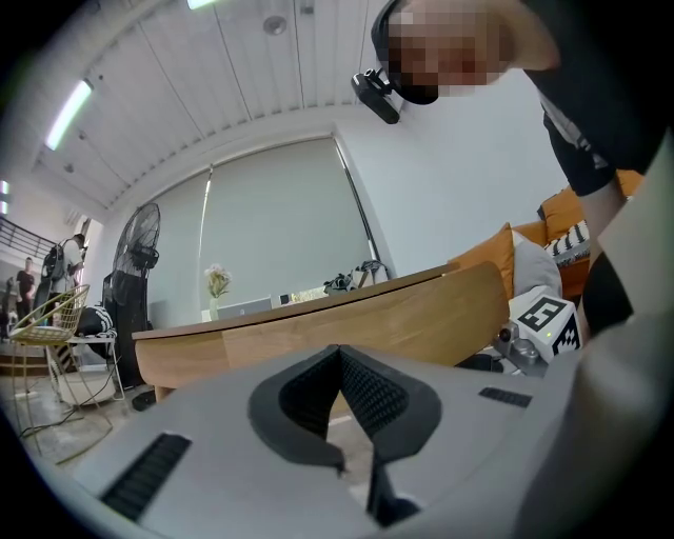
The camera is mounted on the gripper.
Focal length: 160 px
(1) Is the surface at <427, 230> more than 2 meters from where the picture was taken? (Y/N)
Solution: N.
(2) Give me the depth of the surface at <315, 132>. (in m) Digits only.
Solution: 1.64
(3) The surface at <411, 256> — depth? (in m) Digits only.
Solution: 1.22
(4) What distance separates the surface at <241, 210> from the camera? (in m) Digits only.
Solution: 1.49
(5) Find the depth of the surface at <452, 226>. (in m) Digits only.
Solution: 1.30
